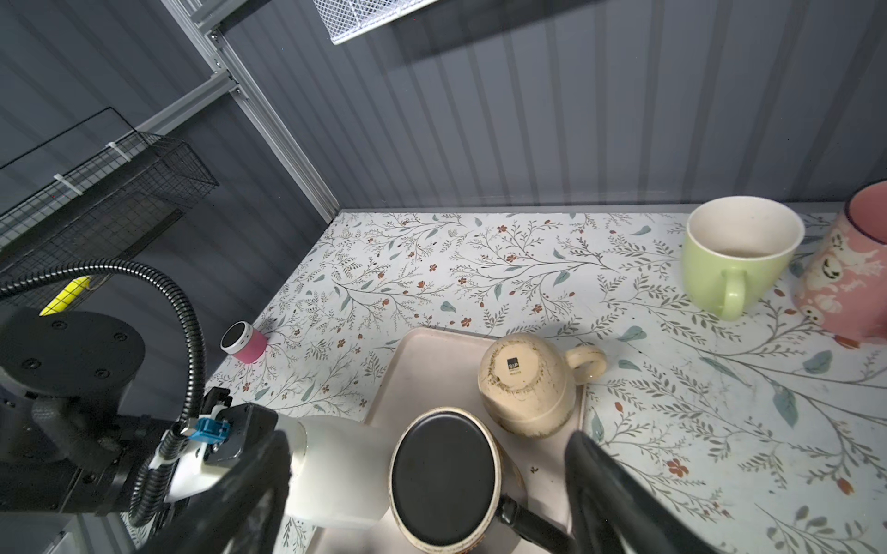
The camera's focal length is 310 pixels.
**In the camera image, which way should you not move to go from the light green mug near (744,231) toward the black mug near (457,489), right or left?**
right

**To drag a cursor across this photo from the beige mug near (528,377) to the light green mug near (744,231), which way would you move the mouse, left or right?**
right

